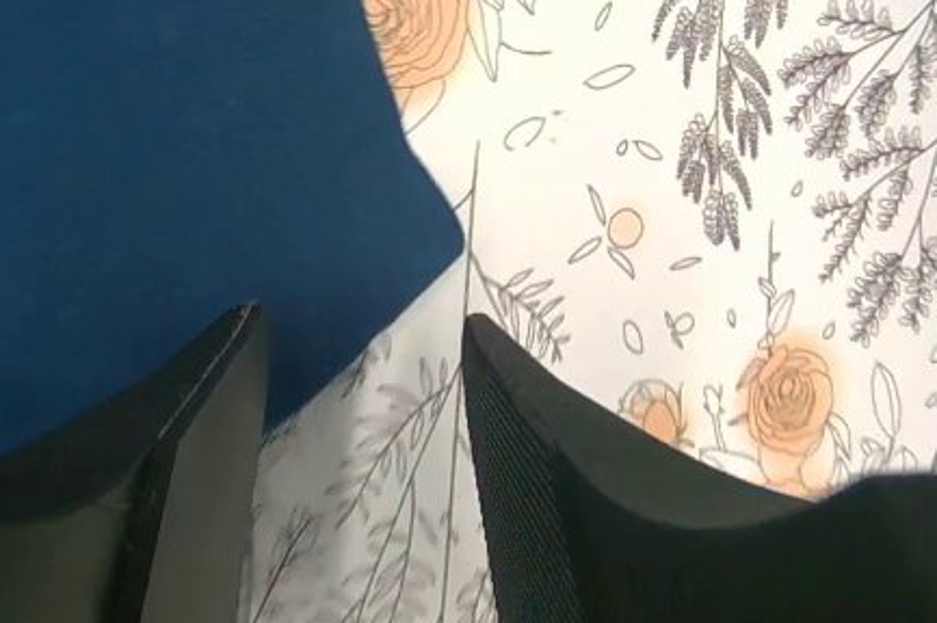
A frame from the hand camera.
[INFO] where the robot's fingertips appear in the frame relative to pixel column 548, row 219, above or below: below
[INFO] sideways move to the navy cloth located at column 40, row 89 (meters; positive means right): -0.059
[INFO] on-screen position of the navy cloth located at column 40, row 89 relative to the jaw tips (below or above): above
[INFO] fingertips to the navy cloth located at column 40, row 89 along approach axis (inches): 1.4
